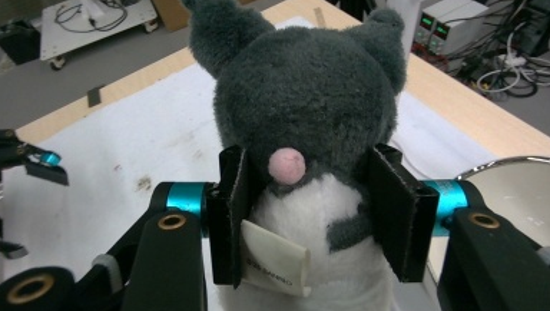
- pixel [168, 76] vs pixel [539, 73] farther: pixel [539, 73]
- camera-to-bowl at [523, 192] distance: 22.1 cm
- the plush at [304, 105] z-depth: 8.2 cm
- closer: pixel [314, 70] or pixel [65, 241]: pixel [314, 70]
